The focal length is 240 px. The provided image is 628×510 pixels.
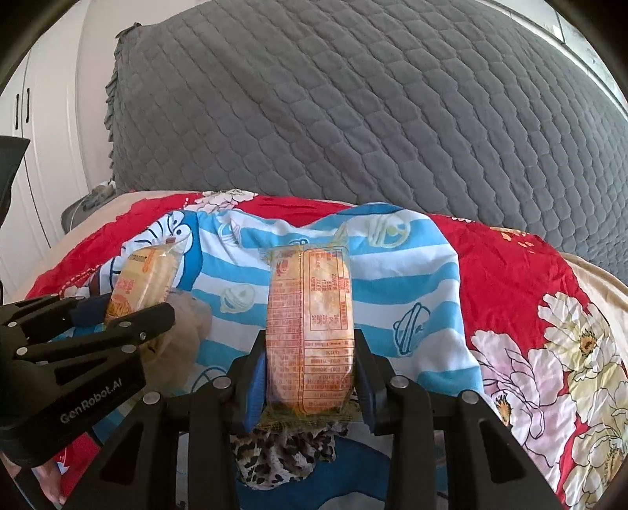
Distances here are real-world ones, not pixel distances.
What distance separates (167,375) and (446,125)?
1.426 feet

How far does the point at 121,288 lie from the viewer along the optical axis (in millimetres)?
112

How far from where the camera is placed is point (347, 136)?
31.6 cm

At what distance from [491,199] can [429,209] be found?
11.8cm

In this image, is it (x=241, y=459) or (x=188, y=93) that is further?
(x=188, y=93)

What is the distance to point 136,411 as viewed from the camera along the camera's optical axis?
50 mm

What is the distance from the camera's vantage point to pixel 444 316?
107 mm

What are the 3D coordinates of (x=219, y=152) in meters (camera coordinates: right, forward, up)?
(-0.166, 0.377, 0.221)

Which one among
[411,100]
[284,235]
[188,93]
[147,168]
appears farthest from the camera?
[147,168]

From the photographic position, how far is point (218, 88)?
1.023 feet

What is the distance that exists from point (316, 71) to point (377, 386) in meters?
0.387

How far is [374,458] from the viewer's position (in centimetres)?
8.5

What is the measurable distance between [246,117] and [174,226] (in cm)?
25.1

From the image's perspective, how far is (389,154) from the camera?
31.8 centimetres

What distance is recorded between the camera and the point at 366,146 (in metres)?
0.318

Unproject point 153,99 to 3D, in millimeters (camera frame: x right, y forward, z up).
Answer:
(-340, 332, 376)

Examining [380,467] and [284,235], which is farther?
[284,235]

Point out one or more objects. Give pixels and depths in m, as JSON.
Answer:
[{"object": "orange pack", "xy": [310, 334], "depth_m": 0.090}, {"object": "grey quilt", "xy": [353, 110], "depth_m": 0.292}]
